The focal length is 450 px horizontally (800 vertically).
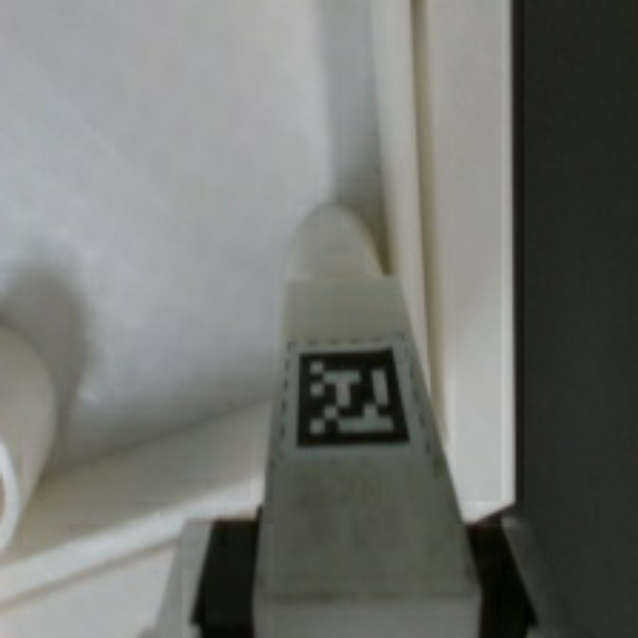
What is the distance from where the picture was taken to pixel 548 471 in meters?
0.181

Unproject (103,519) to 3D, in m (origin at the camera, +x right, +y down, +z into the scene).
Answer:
(-0.071, 0.038, 0.147)

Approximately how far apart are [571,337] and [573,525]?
5.1 cm

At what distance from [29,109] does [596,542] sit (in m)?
0.230

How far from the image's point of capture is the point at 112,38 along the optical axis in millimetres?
133

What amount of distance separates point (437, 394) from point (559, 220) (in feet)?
0.195

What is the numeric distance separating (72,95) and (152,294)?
0.135 feet

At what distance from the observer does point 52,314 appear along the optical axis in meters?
0.152

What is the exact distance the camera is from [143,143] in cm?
14.0

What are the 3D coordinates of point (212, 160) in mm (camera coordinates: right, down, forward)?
(-35, -27, 143)

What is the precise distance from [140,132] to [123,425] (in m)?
0.061

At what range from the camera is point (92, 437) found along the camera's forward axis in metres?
0.163

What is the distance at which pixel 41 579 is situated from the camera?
147mm

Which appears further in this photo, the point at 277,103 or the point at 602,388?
the point at 602,388

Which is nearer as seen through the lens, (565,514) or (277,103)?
(277,103)

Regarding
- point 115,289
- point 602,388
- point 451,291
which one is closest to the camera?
point 451,291

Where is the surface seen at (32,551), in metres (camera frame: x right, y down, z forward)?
(-0.095, 0.044, 0.148)

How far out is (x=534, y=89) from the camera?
5.70 inches

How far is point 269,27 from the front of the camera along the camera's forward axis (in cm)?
13.5

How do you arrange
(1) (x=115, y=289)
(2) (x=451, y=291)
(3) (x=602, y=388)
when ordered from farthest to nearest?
(3) (x=602, y=388)
(1) (x=115, y=289)
(2) (x=451, y=291)

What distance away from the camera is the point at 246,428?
0.511 feet

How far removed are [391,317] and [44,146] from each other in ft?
0.377
